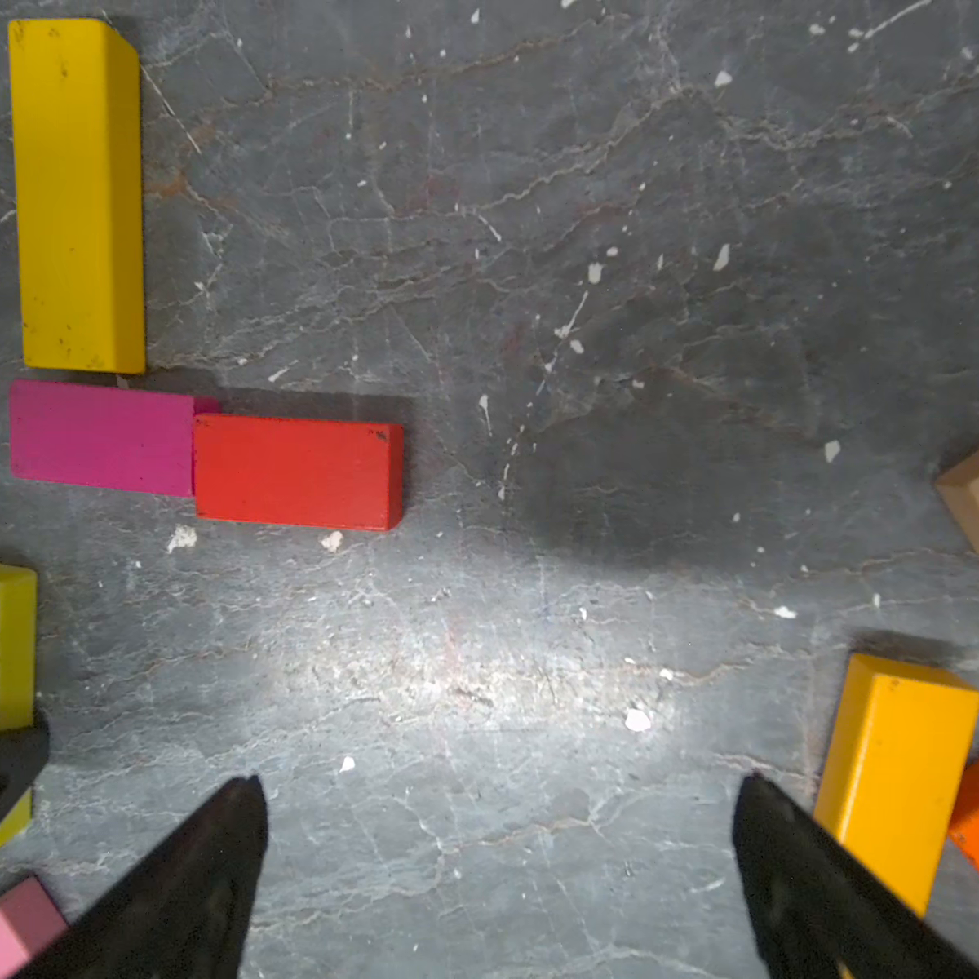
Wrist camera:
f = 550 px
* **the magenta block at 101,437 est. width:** 2.8 cm
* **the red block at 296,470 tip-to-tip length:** 6.2 cm
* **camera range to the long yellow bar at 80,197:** 15.7 cm
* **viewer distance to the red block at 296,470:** 16.0 cm
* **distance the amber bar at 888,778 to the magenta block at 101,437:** 24.9 cm
